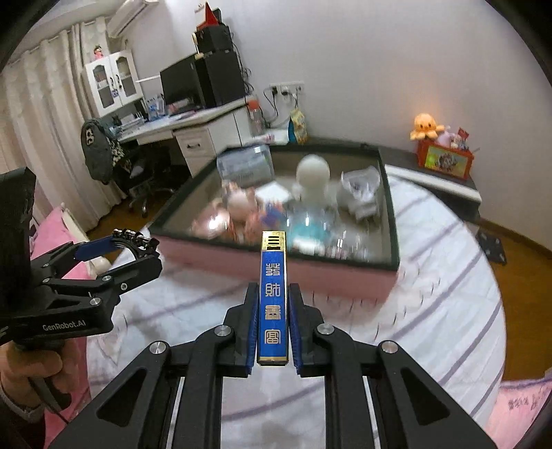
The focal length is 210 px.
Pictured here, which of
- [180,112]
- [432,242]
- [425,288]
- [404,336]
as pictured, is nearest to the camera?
[404,336]

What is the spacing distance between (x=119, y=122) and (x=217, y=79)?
1533 millimetres

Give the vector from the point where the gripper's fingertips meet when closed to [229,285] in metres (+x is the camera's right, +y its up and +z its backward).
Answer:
(-0.047, -0.017, -0.096)

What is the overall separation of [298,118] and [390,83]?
617 mm

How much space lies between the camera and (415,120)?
2.719 ft

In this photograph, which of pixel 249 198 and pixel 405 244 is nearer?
pixel 405 244

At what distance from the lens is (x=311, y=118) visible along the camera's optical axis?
1228 millimetres

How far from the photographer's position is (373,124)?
1054mm

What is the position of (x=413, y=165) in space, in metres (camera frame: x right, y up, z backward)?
(0.761, 0.380, -0.909)

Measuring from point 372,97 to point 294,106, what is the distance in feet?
1.689

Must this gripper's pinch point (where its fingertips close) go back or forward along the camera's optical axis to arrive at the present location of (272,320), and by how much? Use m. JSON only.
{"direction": "back", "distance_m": 0.036}

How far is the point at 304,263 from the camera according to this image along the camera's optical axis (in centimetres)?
17.3

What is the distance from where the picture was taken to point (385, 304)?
17.7 centimetres

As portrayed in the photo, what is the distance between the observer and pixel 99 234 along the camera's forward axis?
5.551ft

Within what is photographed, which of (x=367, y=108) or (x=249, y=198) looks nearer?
(x=249, y=198)

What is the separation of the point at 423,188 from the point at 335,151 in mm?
817

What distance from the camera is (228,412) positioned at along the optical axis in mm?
129

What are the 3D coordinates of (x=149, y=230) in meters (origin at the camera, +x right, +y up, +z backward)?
(-0.150, 0.008, -0.233)

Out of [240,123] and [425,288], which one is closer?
[425,288]

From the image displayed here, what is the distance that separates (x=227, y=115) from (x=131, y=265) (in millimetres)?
1246

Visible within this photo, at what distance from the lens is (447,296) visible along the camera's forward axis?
160 millimetres

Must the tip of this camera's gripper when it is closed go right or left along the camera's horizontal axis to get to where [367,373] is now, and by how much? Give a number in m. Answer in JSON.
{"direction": "right", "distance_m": 0.034}

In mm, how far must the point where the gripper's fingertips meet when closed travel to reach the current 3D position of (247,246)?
68

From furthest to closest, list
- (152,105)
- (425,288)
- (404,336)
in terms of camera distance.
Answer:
(152,105), (425,288), (404,336)

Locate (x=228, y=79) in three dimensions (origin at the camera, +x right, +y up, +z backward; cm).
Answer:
(-27.4, 98.8, -105.8)

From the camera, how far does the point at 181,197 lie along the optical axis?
28.7 cm

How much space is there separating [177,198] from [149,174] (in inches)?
66.21
